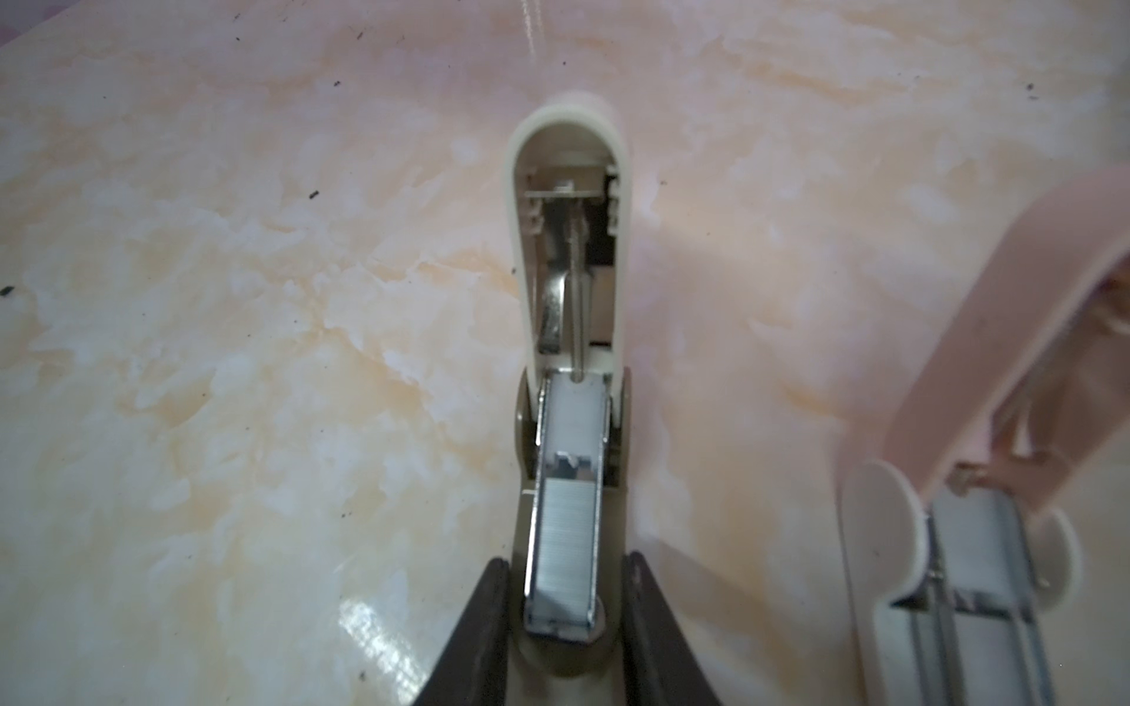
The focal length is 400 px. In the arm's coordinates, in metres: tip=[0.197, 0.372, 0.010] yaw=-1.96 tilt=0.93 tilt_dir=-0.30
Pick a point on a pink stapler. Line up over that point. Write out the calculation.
Pink stapler: pixel (979, 378)
Going straight down, the gripper lands at: (557, 579)
Error right in the picture ~ 0.076 m
Error up in the picture ~ 0.029 m
Picture right, in the arm's axes = (cos(yaw), sin(yaw)) = (cos(-1.96), sin(-1.96)) = (-0.379, -0.925)
Picture up, in the arm's axes = (-sin(yaw), cos(yaw)) = (0.925, -0.379)
Move = error right * picture right + error up * picture up = 0.076 * (-0.379, -0.925) + 0.029 * (0.925, -0.379) = (-0.002, -0.081) m
Goal = tip + move = (0.197, 0.372) + (-0.002, -0.081) = (0.195, 0.291) m
Length of the move = sqrt((-0.002)**2 + (-0.081)**2) = 0.081 m
Lined up already (within 0.02 m)? 0.081 >= 0.02, so no
